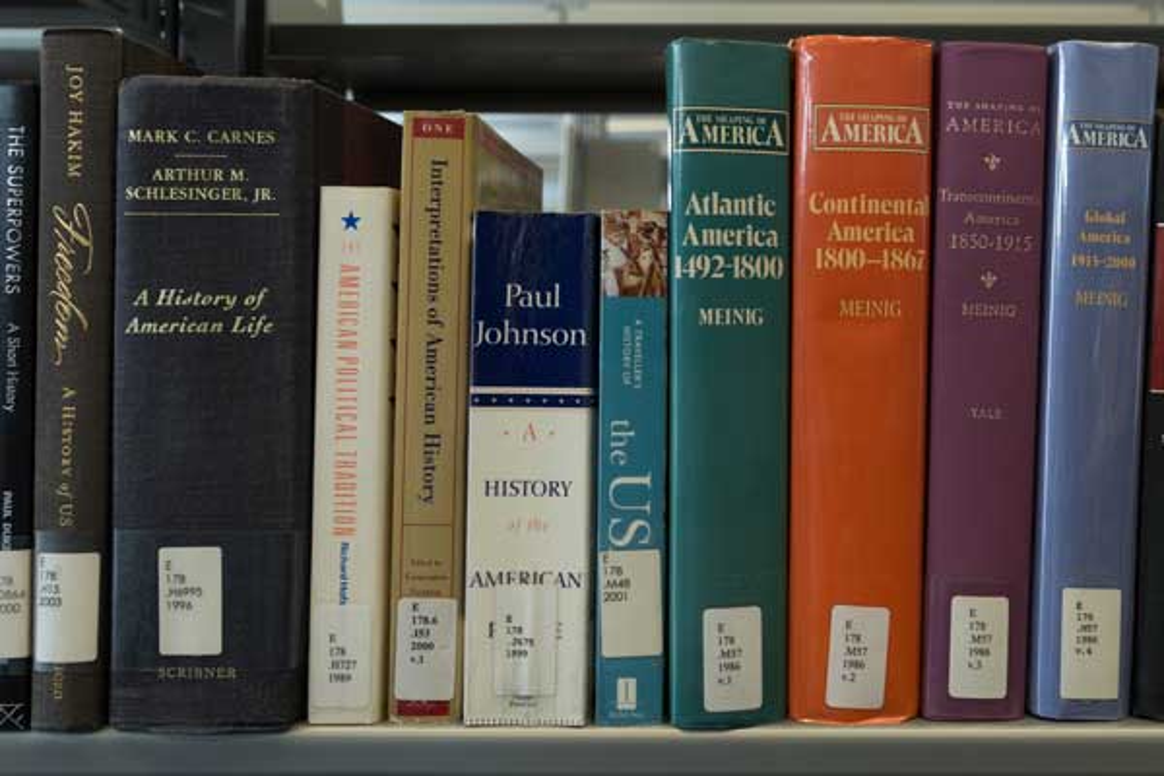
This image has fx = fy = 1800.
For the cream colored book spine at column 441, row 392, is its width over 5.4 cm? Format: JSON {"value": false}
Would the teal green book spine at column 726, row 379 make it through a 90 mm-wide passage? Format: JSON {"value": true}
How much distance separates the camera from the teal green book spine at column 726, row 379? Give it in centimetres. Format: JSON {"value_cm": 69}
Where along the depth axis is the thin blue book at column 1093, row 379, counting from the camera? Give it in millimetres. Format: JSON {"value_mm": 689}
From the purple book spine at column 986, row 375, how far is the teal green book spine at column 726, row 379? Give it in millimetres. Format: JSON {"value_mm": 100}
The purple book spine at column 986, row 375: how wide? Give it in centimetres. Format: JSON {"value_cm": 4}
